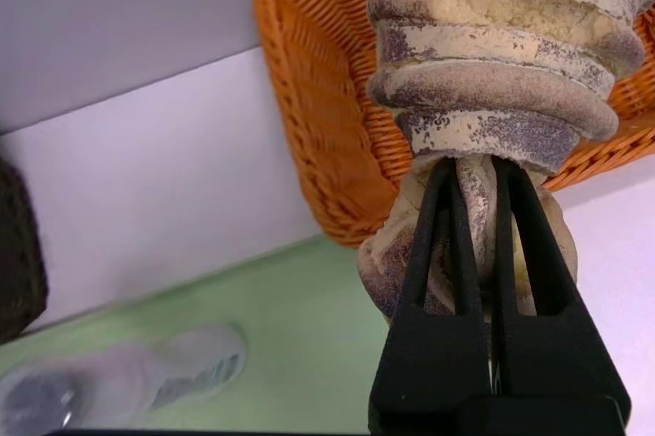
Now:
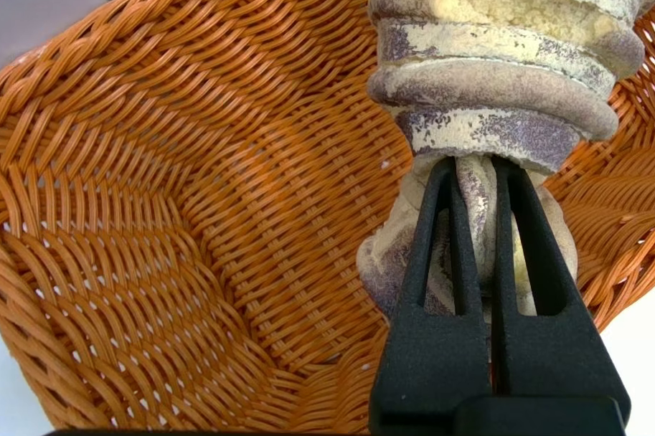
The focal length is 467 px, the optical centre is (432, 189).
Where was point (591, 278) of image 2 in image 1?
hidden
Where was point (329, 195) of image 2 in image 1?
hidden
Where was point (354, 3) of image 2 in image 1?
out of view
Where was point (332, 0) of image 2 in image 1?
out of view
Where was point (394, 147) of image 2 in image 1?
hidden
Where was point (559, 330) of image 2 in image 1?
on the gripper
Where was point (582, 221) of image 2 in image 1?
hidden
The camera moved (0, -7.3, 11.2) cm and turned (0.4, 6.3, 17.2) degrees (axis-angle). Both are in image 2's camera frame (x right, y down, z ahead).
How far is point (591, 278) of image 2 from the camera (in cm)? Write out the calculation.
In image 1: hidden, so can't triangulate
Depth ~ 15.8 cm
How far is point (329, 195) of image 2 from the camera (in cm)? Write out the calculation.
In image 1: hidden, so can't triangulate
Depth ~ 24.2 cm
